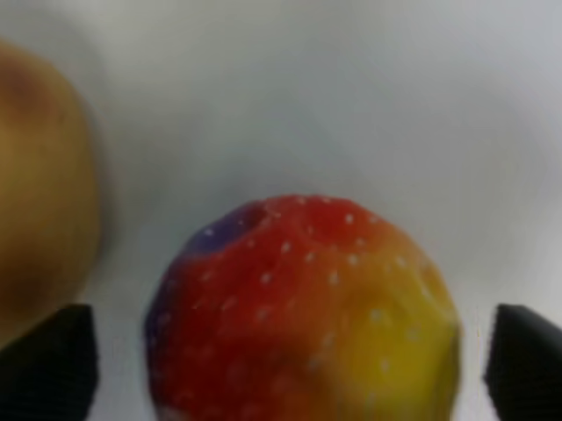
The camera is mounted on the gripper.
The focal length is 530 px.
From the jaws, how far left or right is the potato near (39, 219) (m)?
0.050 meters left.
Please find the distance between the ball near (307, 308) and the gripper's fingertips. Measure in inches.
Around 1.3 inches.
